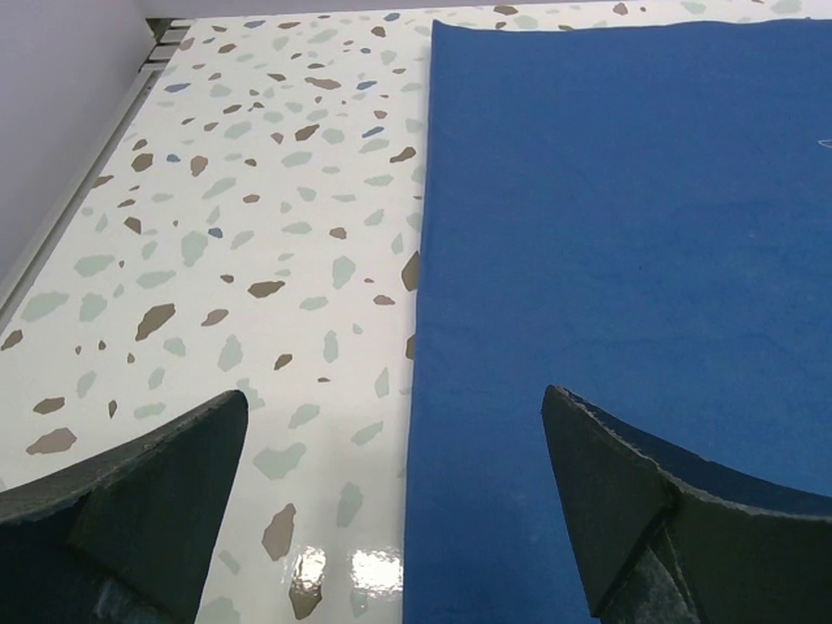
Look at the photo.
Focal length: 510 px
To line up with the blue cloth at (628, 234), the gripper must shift right.
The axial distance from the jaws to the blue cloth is 13.0 centimeters.
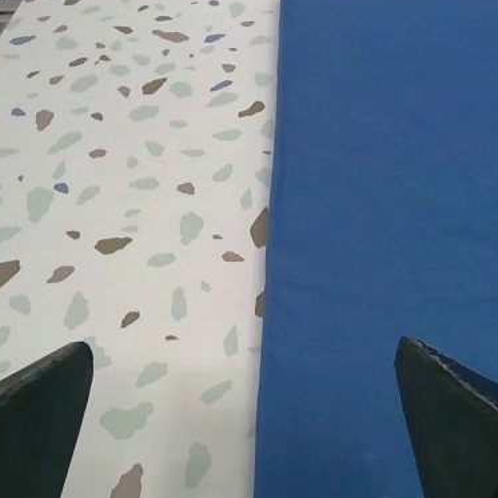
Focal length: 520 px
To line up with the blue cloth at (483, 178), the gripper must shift right.
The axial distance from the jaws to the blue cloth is 13.8 centimeters.
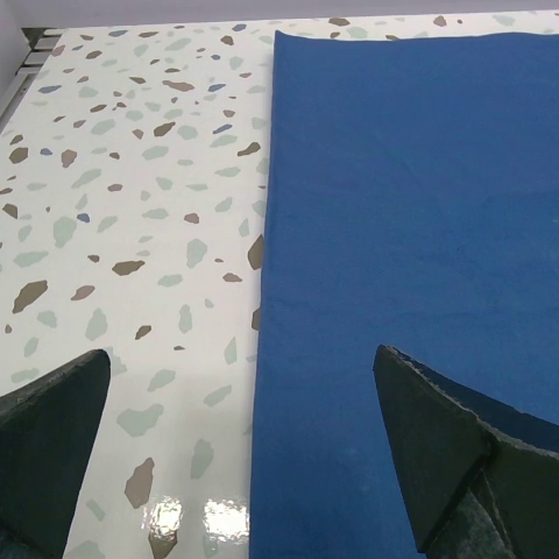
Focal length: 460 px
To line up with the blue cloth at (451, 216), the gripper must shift right.
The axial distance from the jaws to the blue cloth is 13.2 centimeters.
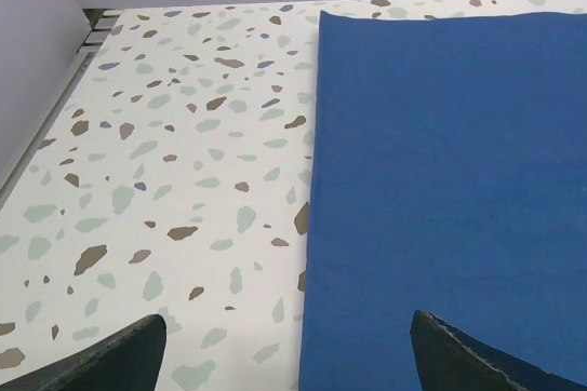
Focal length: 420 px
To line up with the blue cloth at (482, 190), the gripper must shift right.
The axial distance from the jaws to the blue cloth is 12.8 centimeters.
